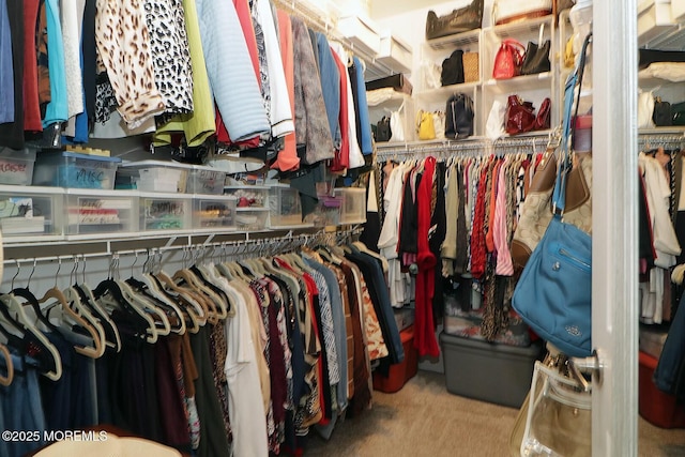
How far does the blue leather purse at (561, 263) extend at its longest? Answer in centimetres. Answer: 75 cm.
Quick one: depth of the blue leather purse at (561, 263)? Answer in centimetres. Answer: 129 cm.
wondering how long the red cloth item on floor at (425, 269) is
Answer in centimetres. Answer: 112 cm.
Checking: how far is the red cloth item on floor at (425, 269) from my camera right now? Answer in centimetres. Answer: 300 cm.
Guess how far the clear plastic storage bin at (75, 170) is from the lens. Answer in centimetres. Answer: 161 cm.
